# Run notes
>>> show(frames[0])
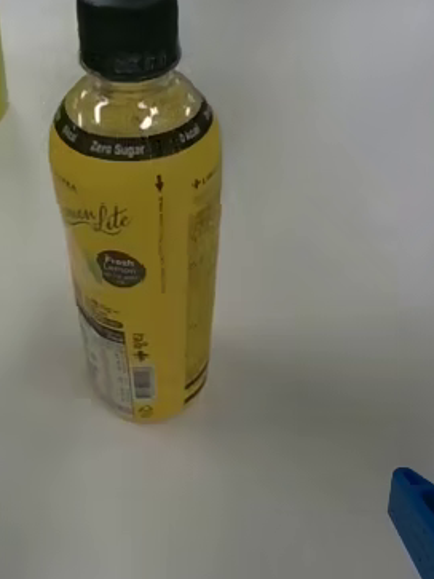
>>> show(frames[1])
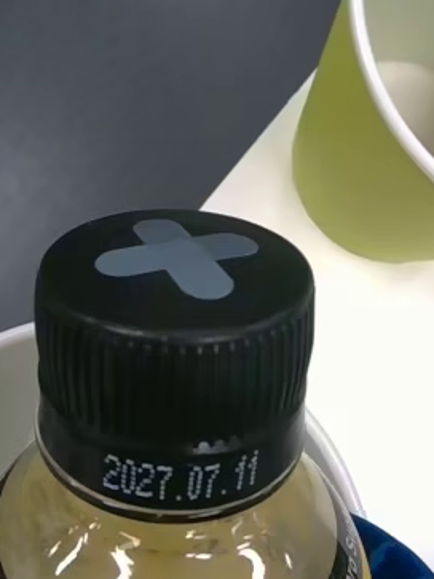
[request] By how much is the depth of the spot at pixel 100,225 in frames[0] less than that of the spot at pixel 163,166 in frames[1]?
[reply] 727 mm
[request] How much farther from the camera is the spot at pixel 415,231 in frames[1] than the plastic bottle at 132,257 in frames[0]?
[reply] 112 mm
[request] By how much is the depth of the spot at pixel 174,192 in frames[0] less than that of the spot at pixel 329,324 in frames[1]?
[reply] 267 mm
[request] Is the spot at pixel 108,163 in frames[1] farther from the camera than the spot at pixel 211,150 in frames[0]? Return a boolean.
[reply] true
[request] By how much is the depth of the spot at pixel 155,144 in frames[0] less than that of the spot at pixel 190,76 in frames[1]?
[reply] 776 mm
